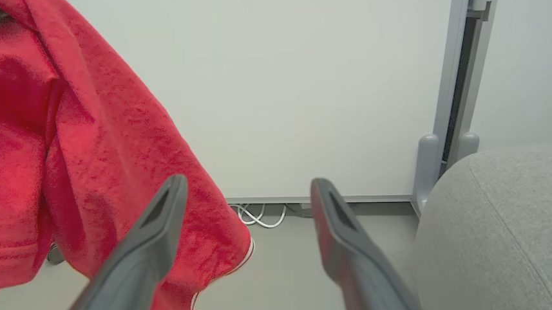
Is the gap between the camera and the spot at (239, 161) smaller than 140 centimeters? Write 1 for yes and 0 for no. 1
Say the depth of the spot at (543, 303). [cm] 24.8
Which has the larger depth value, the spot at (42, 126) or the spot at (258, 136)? spot at (258, 136)
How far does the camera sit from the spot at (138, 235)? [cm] 7.4
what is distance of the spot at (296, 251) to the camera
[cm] 76.2
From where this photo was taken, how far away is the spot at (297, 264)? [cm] 72.8
